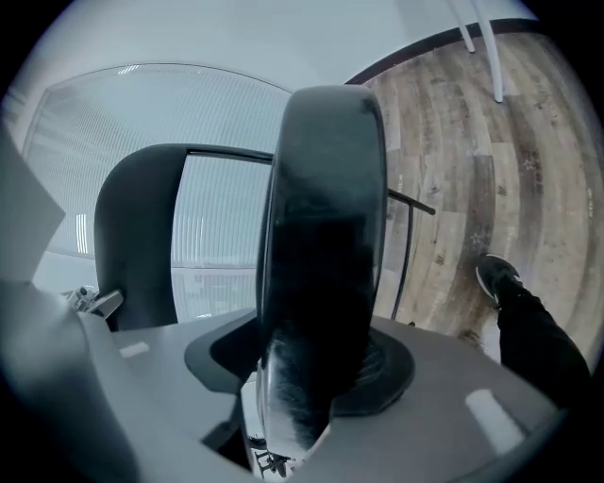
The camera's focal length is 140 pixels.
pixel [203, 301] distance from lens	26.1 inches
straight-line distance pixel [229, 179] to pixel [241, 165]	3.8 inches
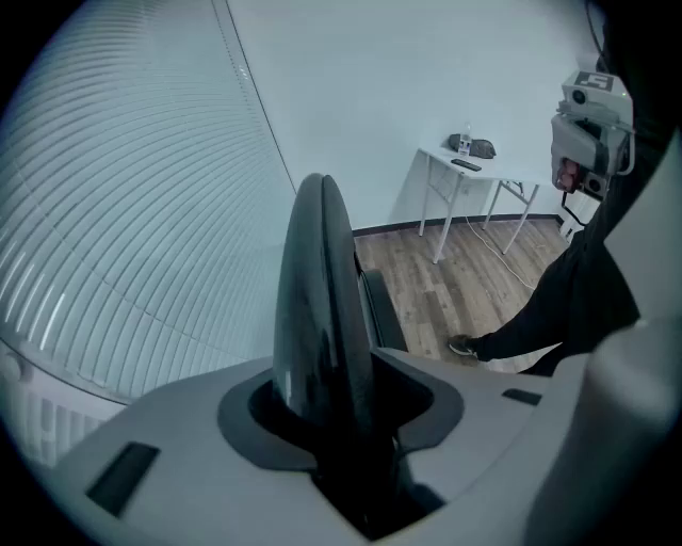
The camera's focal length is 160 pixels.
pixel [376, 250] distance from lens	57.6 inches
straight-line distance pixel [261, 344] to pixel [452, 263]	57.5 inches
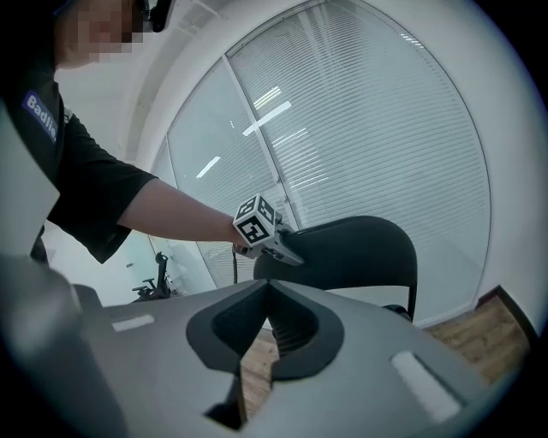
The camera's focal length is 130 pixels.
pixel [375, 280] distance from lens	9.7 inches
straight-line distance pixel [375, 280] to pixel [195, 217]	16.9 inches
